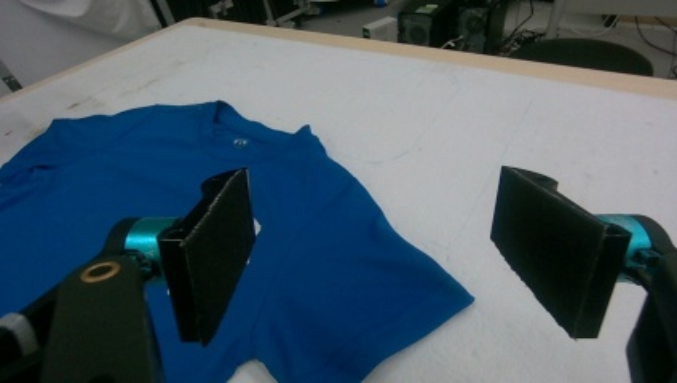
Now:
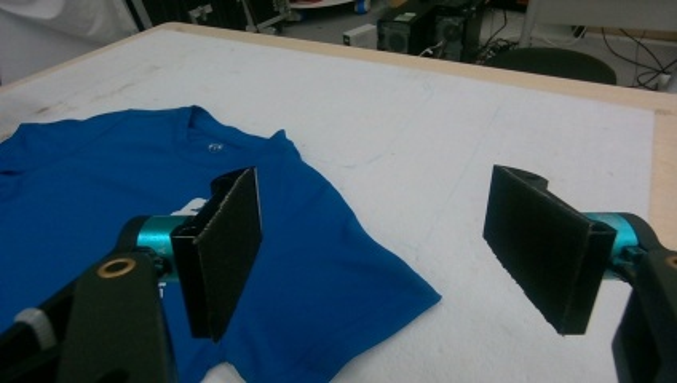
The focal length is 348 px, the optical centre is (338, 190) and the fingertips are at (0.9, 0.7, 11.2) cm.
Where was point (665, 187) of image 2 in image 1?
out of view
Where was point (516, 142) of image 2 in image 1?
[550, 138]
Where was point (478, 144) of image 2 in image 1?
[509, 140]
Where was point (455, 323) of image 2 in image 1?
[490, 326]
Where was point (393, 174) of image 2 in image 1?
[421, 171]
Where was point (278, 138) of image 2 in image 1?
[303, 133]
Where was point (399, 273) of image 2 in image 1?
[429, 274]
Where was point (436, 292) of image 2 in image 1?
[469, 293]
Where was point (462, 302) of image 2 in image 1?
[496, 304]
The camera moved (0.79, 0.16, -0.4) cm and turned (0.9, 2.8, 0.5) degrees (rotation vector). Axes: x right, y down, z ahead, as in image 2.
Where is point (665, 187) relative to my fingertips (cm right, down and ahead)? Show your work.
Match in image 1: out of view, so can't triangulate
Estimated depth: about 25.0 cm
Right of the camera: about 23.7 cm
Down from the camera: about -0.2 cm
From the fingertips = (right, down, depth) - fingertips = (23.7, -0.2, 25.0) - (0.9, 0.7, 11.2) = (22.8, -0.9, 13.8) cm
Would the fingertips close on that exact spot? no
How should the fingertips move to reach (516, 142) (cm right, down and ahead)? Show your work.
Match in image 1: (550, 138)
Lens distortion: small, but the point shifts too little to triangulate reliably
Estimated depth: about 30.4 cm
Right of the camera: about 15.7 cm
Down from the camera: about -4.2 cm
From the fingertips = (right, down, depth) - fingertips = (15.7, -4.2, 30.4) - (0.9, 0.7, 11.2) = (14.8, -4.9, 19.2) cm
Would the fingertips close on that exact spot? no
